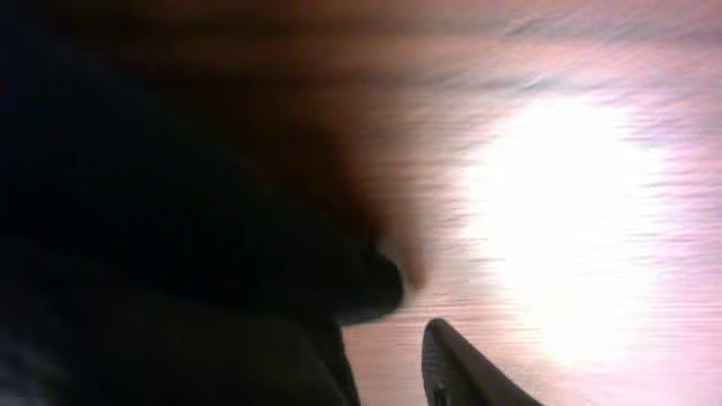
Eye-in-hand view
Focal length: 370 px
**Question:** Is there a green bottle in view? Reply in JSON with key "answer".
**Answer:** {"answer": "no"}

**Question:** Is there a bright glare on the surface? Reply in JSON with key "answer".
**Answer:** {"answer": "yes"}

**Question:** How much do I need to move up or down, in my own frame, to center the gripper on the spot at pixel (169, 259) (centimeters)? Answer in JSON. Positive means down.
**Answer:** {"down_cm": -3.2}

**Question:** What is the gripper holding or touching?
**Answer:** The photo is too dark and blurry to tell whether the gripper is holding or touching anything.

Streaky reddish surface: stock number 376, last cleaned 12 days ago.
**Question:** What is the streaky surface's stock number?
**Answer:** The streaky surface's stock number is 376.

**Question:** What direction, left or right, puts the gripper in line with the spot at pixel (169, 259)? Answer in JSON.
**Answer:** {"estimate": "left"}

